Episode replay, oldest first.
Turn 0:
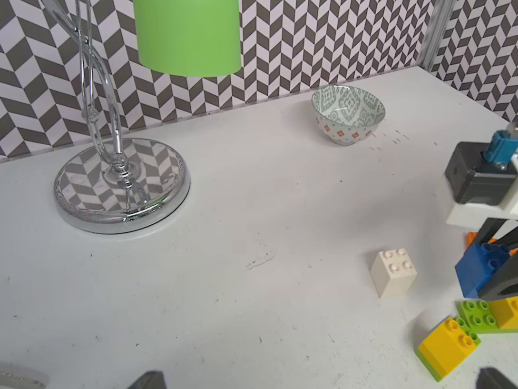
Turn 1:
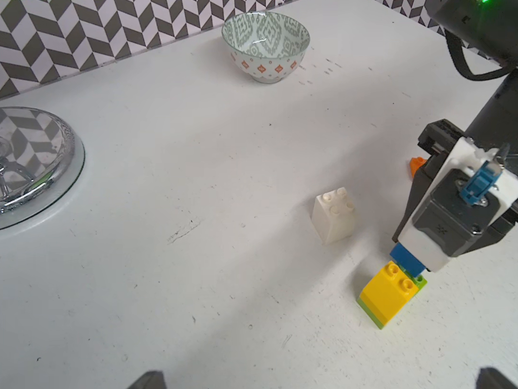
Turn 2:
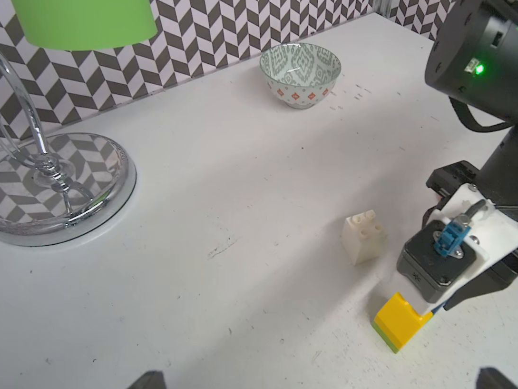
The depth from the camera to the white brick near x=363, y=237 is 12 inches.
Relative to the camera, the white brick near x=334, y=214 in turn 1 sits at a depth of 11 inches.
